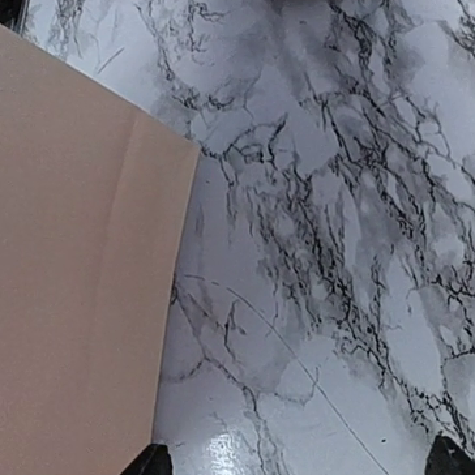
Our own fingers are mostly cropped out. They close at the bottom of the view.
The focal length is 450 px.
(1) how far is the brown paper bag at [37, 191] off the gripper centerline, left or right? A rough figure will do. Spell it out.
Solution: Left ten centimetres.
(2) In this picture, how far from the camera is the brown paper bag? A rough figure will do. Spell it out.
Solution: Sixteen centimetres.
